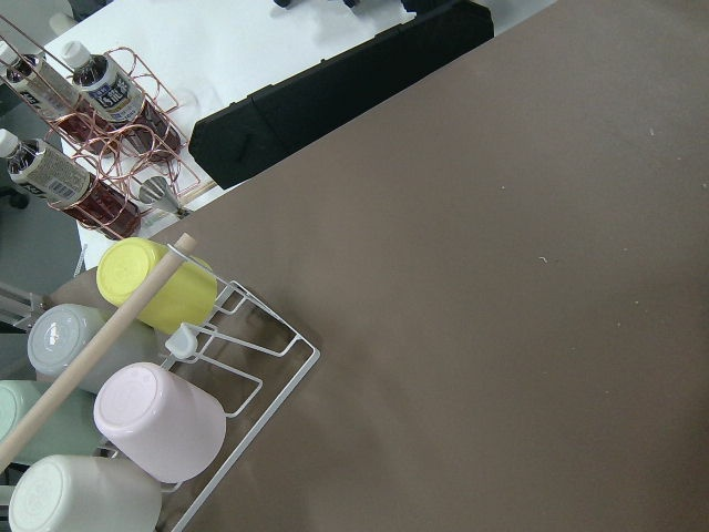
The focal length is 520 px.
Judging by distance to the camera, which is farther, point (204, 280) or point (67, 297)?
point (67, 297)

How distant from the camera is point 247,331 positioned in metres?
0.537

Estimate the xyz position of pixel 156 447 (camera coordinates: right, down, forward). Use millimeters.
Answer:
(-140, 126, 364)

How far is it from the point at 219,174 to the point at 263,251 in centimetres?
16.9

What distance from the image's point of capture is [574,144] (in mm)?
512

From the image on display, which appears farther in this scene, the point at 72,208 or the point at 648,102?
the point at 72,208

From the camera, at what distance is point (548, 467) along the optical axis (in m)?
0.411

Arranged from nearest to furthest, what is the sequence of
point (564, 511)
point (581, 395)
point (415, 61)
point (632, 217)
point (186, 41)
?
point (564, 511)
point (581, 395)
point (632, 217)
point (415, 61)
point (186, 41)

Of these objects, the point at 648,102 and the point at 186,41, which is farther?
the point at 186,41

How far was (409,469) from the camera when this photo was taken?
0.441m

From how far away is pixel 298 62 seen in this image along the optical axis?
81.6 cm

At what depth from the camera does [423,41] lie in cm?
59.2

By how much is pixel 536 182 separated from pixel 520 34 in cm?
19.5

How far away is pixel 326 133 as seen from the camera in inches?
26.34

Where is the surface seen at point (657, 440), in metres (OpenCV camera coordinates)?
(0.233, 0.133, 0.396)

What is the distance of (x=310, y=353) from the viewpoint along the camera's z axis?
507mm

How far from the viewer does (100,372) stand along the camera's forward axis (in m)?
0.419

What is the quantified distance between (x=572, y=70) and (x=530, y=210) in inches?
6.74

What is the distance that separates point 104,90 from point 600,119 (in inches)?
23.32

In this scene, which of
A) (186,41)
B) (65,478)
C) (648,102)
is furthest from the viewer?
(186,41)

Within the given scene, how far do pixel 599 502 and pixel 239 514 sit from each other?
30.4cm

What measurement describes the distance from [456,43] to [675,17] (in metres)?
0.226

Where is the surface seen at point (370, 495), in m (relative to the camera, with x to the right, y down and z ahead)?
(0.013, 0.195, 0.441)
